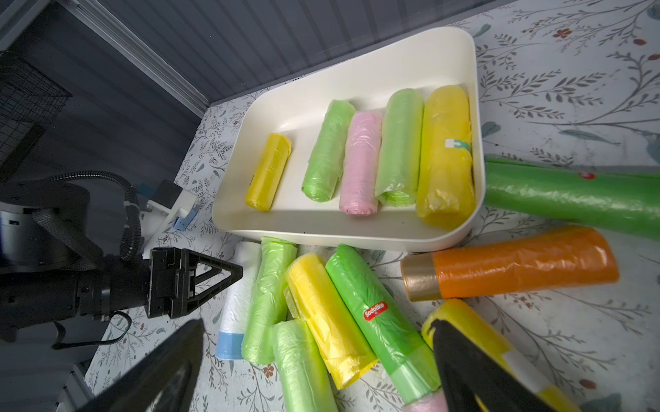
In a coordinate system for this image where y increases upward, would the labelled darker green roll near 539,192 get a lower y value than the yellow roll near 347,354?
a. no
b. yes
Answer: a
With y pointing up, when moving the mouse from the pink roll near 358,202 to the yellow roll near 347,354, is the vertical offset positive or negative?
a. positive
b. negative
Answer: b
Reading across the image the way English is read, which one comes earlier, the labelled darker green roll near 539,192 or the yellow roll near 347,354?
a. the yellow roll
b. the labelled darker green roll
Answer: a
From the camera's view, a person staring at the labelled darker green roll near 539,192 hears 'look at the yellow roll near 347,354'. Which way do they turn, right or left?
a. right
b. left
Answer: b
